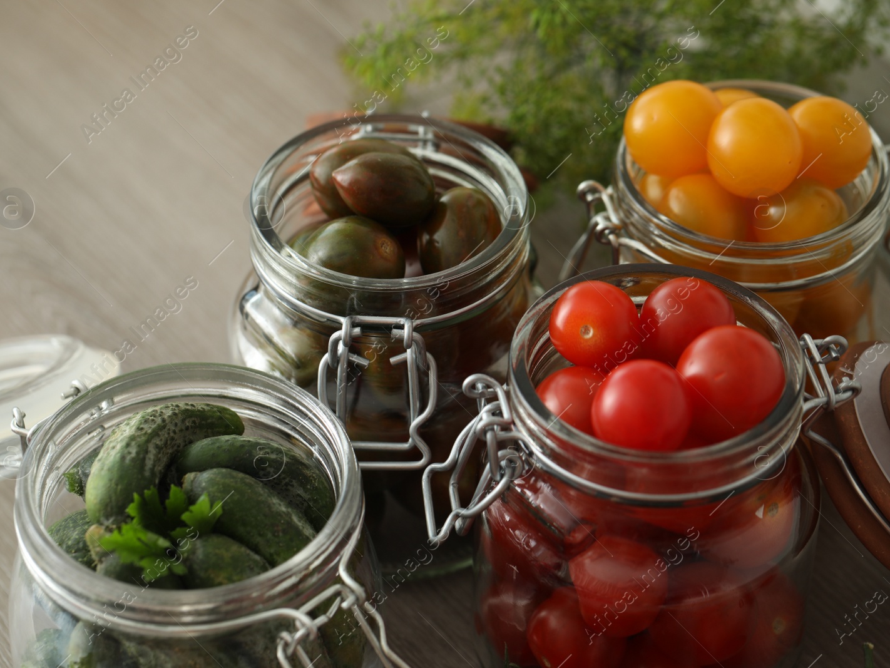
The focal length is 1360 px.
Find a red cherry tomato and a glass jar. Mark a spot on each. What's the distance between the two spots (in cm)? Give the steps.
Red cherry tomato: at (730, 382), depth ~ 40.1 cm
Glass jar: at (384, 307), depth ~ 46.0 cm
Difference in the image plane ~ 10.5 cm
Depth difference = 46.0 - 40.1 = 5.9 cm
Distance = sqrt(difference in the image plane**2 + depth difference**2) = sqrt(10.5**2 + 5.9**2) = 12.0 cm
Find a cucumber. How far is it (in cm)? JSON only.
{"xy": [266, 470], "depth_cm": 43.0}
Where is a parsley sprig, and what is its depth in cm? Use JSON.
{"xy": [157, 530], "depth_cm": 40.9}
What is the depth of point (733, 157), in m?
0.480
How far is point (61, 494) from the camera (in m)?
0.456
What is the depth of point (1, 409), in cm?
51.5
